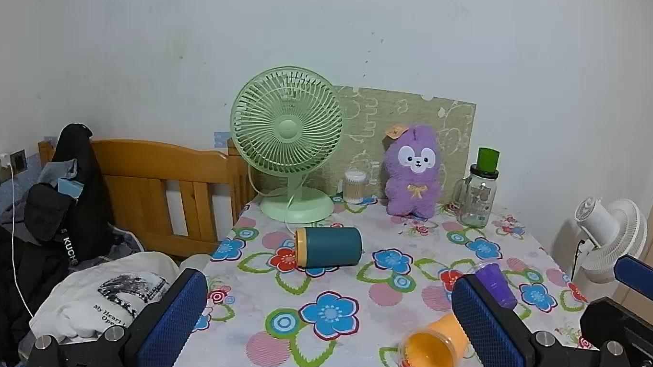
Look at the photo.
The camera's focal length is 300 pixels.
In a left-right flipped copy of this picture, which side would the green fan at (286, 112) be on relative to the purple plush toy at (411, 160), left or right?
right
If a crop box centered on the purple plush toy at (411, 160) were slid until it was centered on the green fan at (286, 112), would it slide left or right?
left
